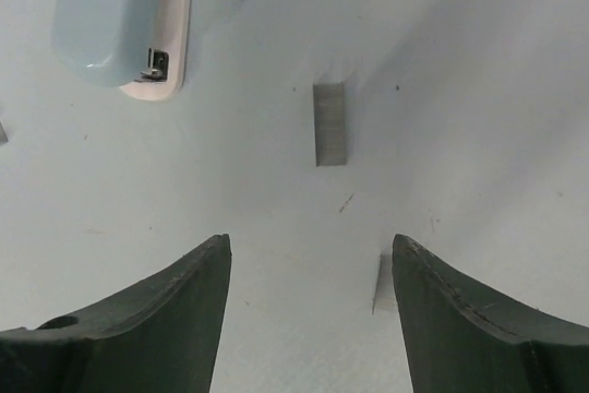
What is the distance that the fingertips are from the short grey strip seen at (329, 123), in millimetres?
About 65 mm.
